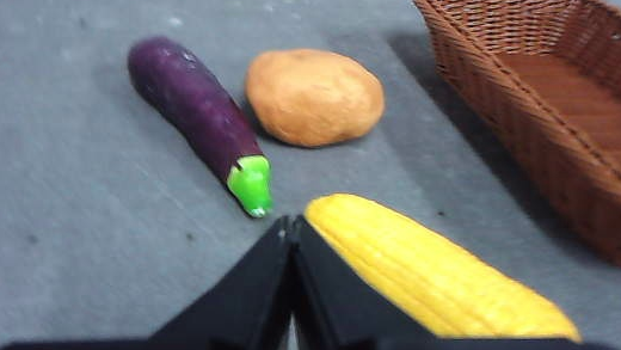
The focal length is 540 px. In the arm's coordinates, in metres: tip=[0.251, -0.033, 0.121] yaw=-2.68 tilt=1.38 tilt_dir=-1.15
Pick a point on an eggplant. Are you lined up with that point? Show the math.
Eggplant: at (198, 117)
Where the gripper would land if lowered vertically: below the image
Gap right in the image: about -0.041 m
Gap up in the image: about 0.173 m
Image right, in the arm's axes = (cos(yaw), sin(yaw)) = (cos(-2.68), sin(-2.68)) = (-0.895, -0.445)
Image up, in the arm's axes = (-sin(yaw), cos(yaw)) = (0.445, -0.895)
Move = gap right * image right + gap up * image up = -0.041 * (-0.895, -0.445) + 0.173 * (0.445, -0.895) = (0.114, -0.137) m
Target = tip + move = (0.251, -0.033) + (0.114, -0.137) = (0.365, -0.170) m
Distance to move = sqrt(0.114^2 + (-0.137)^2) = 0.178 m
Lined up (within 0.02 m)? 0.178 >= 0.02, so no
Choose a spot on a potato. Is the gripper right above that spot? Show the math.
Potato: at (314, 94)
Where the gripper would land if lowered vertically: below the image
Gap right in the image: about 0.026 m
Gap up in the image: about 0.188 m
Image right, in the arm's axes = (cos(yaw), sin(yaw)) = (cos(-2.68), sin(-2.68)) = (-0.895, -0.445)
Image up, in the arm's axes = (-sin(yaw), cos(yaw)) = (0.445, -0.895)
Move = gap right * image right + gap up * image up = 0.026 * (-0.895, -0.445) + 0.188 * (0.445, -0.895) = (0.060, -0.180) m
Target = tip + move = (0.251, -0.033) + (0.060, -0.180) = (0.311, -0.213) m
Distance to move = sqrt(0.060^2 + (-0.180)^2) = 0.190 m
Lined up (within 0.02 m)? 0.190 >= 0.02, so no
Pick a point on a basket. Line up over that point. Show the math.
Basket: at (569, 105)
Where the gripper would land if lowered vertically: below the image
Gap right in the image: about 0.246 m
Gap up in the image: about 0.288 m
Image right, in the arm's axes = (cos(yaw), sin(yaw)) = (cos(-2.68), sin(-2.68)) = (-0.895, -0.445)
Image up, in the arm's axes = (-sin(yaw), cos(yaw)) = (0.445, -0.895)
Move = gap right * image right + gap up * image up = 0.246 * (-0.895, -0.445) + 0.288 * (0.445, -0.895) = (-0.092, -0.367) m
Target = tip + move = (0.251, -0.033) + (-0.092, -0.367) = (0.159, -0.400) m
Distance to move = sqrt((-0.092)^2 + (-0.367)^2) = 0.378 m
Lined up already (within 0.02 m)? 0.378 >= 0.02, so no
